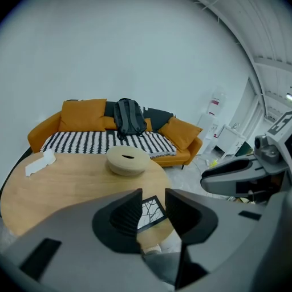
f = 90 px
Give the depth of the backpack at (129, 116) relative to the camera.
Depth: 93.5 cm.
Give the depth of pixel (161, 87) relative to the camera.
Depth: 101.8 cm.
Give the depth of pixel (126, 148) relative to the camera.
Depth: 46.5 cm.
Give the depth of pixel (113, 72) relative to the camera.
Depth: 79.4 cm.
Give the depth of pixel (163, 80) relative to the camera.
Depth: 97.2 cm.
